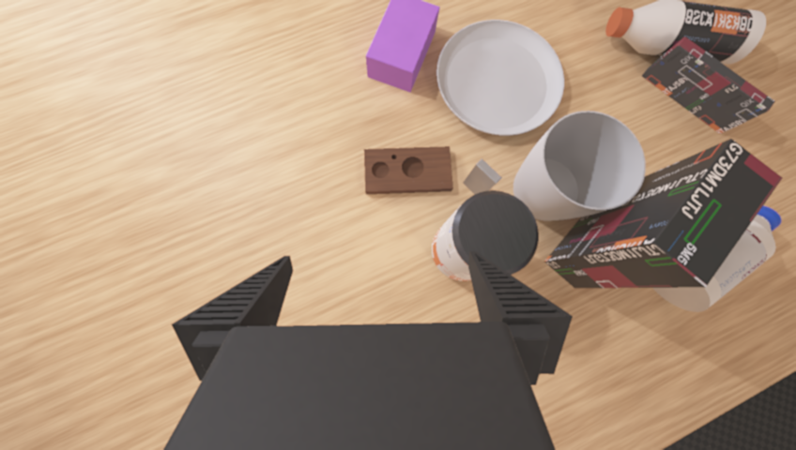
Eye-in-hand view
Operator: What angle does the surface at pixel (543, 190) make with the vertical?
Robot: 3 deg
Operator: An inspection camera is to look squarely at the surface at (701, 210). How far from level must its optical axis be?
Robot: 90 deg
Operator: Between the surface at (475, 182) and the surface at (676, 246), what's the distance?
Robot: 17.9 cm
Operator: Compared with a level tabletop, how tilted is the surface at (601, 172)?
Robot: 83 deg
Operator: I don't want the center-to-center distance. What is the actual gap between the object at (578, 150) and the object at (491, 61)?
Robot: 2.8 cm
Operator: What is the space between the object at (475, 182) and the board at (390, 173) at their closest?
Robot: 1.3 cm
